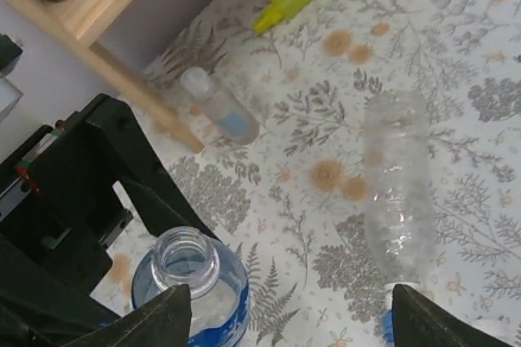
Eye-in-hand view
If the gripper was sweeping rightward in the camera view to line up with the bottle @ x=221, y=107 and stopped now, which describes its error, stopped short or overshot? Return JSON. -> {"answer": "overshot"}
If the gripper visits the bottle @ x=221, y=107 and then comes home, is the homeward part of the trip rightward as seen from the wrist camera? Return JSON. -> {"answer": "yes"}
